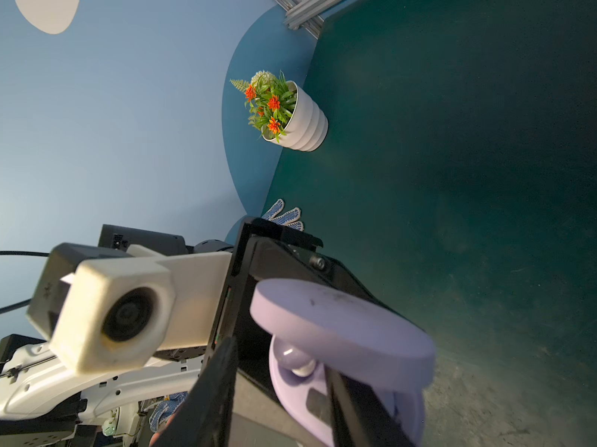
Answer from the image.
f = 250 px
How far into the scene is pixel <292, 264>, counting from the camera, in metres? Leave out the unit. 0.124
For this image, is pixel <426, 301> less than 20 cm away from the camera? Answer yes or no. No.
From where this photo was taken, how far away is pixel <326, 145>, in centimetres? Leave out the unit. 57.4
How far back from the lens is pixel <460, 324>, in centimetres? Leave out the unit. 33.2
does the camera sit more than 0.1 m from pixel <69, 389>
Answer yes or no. Yes.
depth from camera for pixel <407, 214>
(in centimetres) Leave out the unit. 40.5
